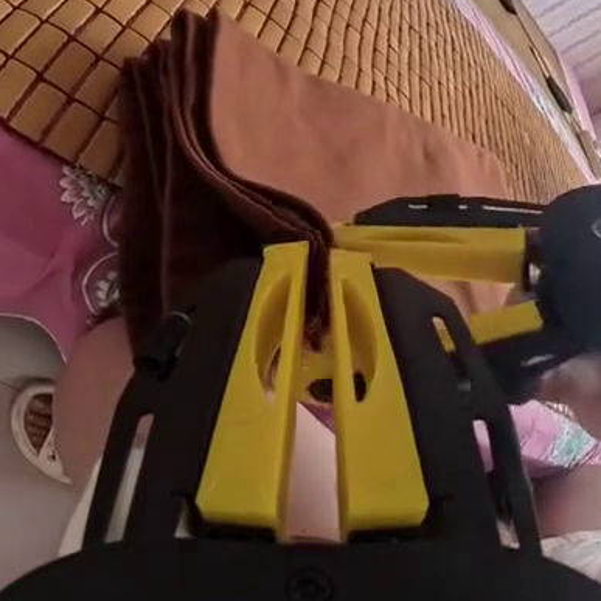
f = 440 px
Prompt: Compute the depth of the surface at x=357, y=25 in camera coordinates.
A. 31.3 cm
B. 51.4 cm
Response: B.

Prompt: Judging from the image, how far is the surface at x=193, y=373 from the surface at x=357, y=25?
A. 58.5 cm
B. 40.4 cm
C. 84.7 cm
Response: A.

Prompt: Is the surface at x=179, y=3 nearer the camera than the surface at x=389, y=430, or is it the reverse?
A. the surface at x=389, y=430
B. the surface at x=179, y=3
Response: A.

Prompt: Which is nearer to the camera, would you say: the surface at x=421, y=564 or the surface at x=455, y=44?
A. the surface at x=421, y=564
B. the surface at x=455, y=44
Response: A.

